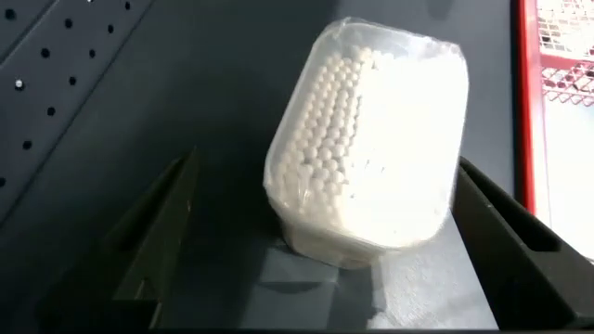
the point at x=88, y=129 z distance from camera: 0.214 m.
the point at x=276, y=62 z distance from camera: 0.229 m.
the point at x=572, y=231 z distance from camera: 0.175 m.
